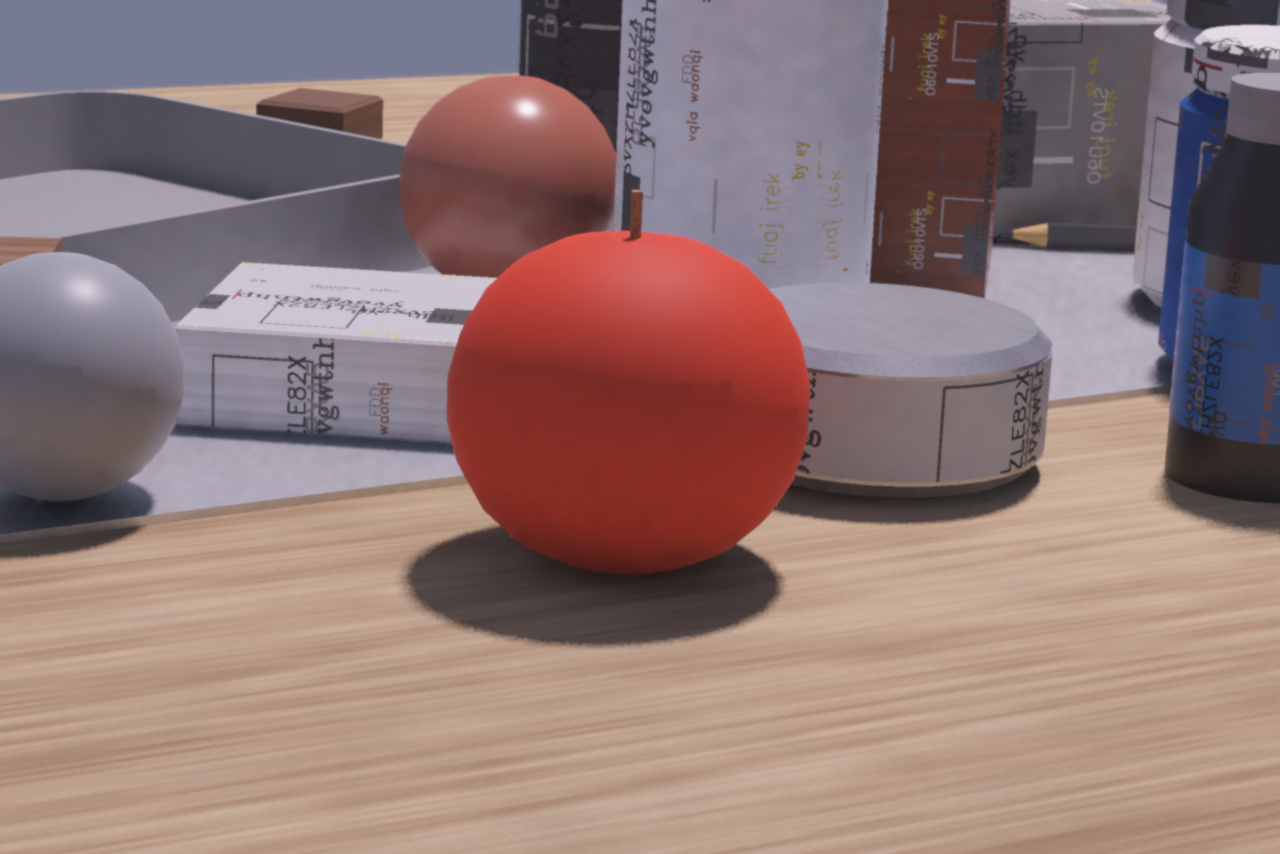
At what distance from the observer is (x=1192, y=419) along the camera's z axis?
0.728 meters

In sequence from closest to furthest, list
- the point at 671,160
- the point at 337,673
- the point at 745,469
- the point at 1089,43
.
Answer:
the point at 337,673 → the point at 745,469 → the point at 671,160 → the point at 1089,43

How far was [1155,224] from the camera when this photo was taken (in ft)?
2.960

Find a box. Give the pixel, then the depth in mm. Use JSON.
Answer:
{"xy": [325, 352], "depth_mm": 731}

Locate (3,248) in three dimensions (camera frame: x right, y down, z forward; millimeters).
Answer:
(-167, -47, 771)

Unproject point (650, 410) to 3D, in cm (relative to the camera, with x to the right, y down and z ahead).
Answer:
(0.2, -0.3, 61.0)

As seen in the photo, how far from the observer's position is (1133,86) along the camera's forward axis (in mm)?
997

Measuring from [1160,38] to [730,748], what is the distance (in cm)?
41.1

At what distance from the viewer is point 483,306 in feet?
2.084

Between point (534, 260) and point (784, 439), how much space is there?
0.067 meters

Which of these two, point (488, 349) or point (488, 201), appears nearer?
point (488, 349)

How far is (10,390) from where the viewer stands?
0.645 m

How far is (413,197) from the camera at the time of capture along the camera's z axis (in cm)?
86.6

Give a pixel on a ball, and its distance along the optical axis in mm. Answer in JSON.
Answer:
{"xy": [504, 175], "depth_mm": 850}

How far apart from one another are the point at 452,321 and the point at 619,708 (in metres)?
0.200

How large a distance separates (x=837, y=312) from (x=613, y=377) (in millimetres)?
141

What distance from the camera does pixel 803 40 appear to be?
794mm

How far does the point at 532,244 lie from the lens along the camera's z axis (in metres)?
0.857

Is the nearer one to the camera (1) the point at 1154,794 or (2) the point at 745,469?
(1) the point at 1154,794
